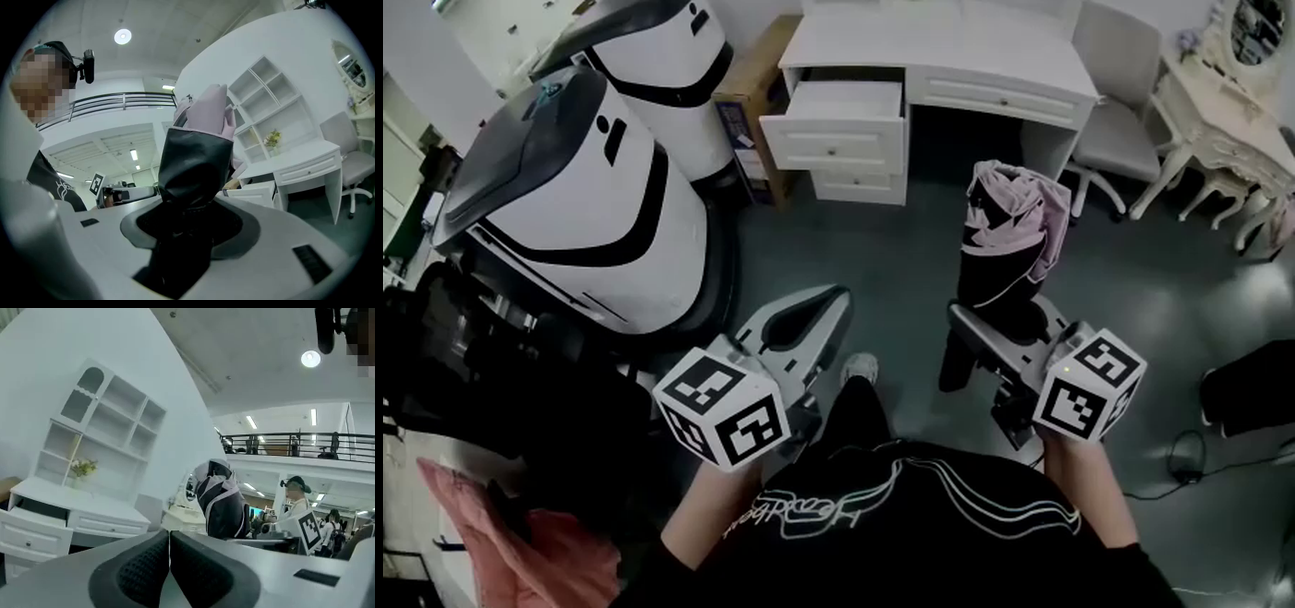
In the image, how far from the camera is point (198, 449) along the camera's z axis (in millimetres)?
2617

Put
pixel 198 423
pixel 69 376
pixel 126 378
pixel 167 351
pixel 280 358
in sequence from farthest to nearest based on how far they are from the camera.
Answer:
pixel 280 358 → pixel 198 423 → pixel 167 351 → pixel 126 378 → pixel 69 376

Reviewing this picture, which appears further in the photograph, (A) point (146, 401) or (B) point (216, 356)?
(B) point (216, 356)

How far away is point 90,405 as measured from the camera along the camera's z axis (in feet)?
3.475

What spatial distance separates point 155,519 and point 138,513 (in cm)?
68.3

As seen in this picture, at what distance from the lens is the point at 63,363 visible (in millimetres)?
972

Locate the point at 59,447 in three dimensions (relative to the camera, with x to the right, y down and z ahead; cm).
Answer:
(-125.4, -11.7, 104.5)

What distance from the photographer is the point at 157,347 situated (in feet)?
5.998

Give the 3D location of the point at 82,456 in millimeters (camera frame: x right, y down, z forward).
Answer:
(-1092, -20, 1219)

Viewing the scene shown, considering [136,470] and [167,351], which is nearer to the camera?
[136,470]

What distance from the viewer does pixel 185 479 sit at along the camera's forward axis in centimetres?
237.5

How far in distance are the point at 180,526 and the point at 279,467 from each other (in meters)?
4.538

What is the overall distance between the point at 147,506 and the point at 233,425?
249.62 inches

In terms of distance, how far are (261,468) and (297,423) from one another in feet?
9.149

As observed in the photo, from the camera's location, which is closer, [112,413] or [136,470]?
[112,413]

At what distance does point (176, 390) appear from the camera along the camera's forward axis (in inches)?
85.30

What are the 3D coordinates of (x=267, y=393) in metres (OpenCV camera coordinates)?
(3.447, -2.754, 5.396)

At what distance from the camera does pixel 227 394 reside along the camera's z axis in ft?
20.089

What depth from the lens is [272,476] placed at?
5212 millimetres

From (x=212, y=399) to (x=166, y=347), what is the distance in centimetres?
476.1

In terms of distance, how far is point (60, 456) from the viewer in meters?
0.904

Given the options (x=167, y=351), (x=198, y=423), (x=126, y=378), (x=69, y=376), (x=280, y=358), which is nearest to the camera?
(x=69, y=376)

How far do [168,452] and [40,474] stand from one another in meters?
1.644
